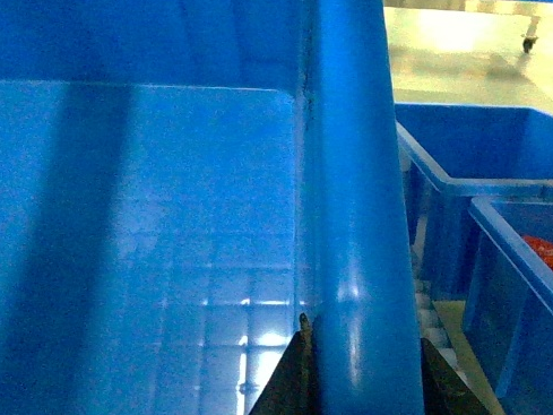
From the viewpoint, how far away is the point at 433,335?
0.52 meters

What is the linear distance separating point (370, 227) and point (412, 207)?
0.55 m

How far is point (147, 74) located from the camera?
0.29 meters

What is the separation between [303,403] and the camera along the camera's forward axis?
7.5 cm

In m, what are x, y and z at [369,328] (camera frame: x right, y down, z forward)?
(0.016, 0.021, 0.075)

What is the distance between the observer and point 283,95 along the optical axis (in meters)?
0.30

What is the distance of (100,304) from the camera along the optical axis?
9.35 inches

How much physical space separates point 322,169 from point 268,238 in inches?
6.30

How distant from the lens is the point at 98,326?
232 mm

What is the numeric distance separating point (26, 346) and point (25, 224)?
0.226ft

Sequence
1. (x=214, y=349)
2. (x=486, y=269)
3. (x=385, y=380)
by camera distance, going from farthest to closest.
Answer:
1. (x=486, y=269)
2. (x=214, y=349)
3. (x=385, y=380)

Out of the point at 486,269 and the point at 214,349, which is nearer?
the point at 214,349

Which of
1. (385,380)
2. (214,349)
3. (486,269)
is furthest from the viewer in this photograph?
(486,269)

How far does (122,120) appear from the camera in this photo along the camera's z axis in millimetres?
288

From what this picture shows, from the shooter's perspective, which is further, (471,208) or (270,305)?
(471,208)

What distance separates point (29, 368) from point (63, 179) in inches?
4.16

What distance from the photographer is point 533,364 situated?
0.35 metres

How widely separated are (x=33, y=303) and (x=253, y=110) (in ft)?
0.54

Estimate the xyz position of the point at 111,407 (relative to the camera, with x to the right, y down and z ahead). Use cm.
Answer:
(-7.7, 9.4, 21.4)

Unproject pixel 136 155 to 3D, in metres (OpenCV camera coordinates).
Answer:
(-0.081, -0.030, 0.276)

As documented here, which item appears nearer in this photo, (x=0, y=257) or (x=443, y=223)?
(x=0, y=257)

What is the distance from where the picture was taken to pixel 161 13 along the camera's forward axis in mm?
263

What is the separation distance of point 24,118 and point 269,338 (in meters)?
0.20
